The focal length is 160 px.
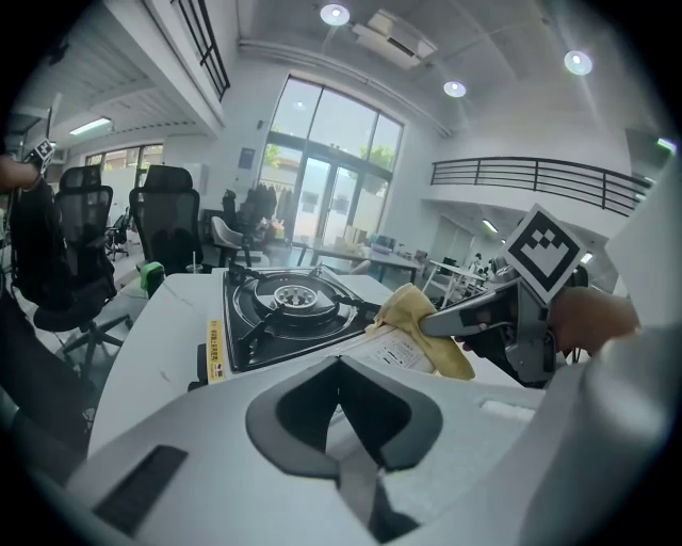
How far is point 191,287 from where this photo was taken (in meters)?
0.304

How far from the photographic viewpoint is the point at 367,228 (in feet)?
14.678

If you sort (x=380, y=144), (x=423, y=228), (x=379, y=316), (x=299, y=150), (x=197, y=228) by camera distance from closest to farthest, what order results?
1. (x=379, y=316)
2. (x=197, y=228)
3. (x=299, y=150)
4. (x=380, y=144)
5. (x=423, y=228)

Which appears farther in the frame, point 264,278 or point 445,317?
point 264,278

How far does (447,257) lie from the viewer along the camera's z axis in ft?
17.854

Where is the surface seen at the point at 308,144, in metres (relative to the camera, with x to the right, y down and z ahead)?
(-0.740, -3.101, 3.187)

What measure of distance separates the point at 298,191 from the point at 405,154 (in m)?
3.170

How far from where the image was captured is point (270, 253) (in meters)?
3.211

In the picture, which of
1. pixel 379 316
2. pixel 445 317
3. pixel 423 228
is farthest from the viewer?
pixel 423 228

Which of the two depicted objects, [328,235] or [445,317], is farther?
[328,235]

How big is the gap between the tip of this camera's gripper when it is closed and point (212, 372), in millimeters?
118

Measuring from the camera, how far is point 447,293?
6.815 feet

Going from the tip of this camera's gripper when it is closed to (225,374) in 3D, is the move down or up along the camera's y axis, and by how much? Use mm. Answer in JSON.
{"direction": "down", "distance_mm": 31}

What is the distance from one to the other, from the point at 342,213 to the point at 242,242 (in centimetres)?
313.2

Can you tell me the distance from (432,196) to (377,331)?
17.442ft

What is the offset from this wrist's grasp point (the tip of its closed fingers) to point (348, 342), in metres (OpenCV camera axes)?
(0.003, 0.030, 0.078)

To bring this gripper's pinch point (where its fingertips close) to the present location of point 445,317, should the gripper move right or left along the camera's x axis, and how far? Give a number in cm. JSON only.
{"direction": "right", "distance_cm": 11.0}

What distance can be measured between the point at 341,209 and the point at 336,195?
1.261 feet

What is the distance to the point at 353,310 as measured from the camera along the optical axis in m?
0.256

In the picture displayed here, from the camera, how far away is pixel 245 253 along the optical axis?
1.150 metres

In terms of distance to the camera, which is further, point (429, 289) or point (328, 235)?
point (328, 235)

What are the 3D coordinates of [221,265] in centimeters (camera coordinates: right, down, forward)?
(-88.1, -7.5, 104.4)

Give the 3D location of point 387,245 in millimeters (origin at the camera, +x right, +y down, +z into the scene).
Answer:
(1093, -672, 3595)

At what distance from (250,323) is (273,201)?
12.103ft

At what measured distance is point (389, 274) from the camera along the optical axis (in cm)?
394.2

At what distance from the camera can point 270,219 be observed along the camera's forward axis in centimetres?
334.6

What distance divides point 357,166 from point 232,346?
4.674m
